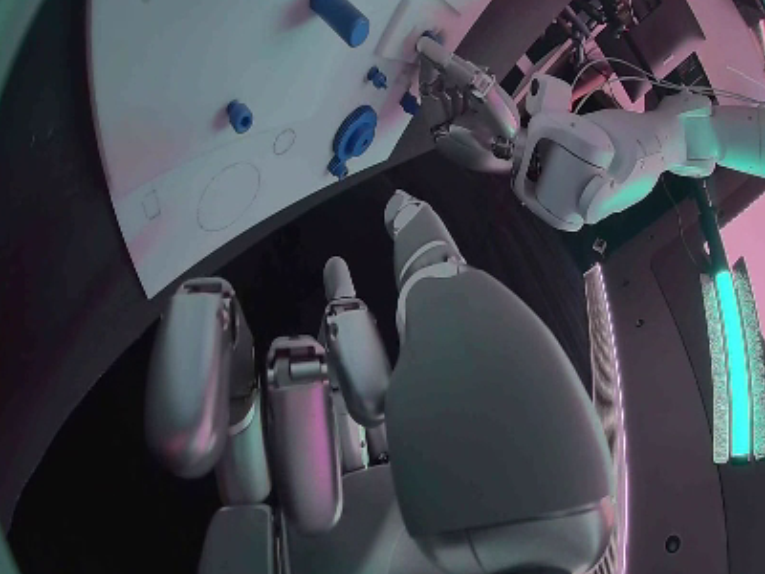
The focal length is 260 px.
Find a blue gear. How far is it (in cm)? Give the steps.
Pixel: (352, 138)
Endpoints: (331, 171), (372, 109)
Size in the image = sqrt((372 - 331)^2 + (171 - 109)^2) = 74 px
Physical size: about 7.6 cm
Distance from the camera = focal length * physical size / size in the image = 260 * 7.6 / 74 = 26.7 cm
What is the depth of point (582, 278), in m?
2.40
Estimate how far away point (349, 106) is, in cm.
23.0
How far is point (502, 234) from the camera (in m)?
1.41
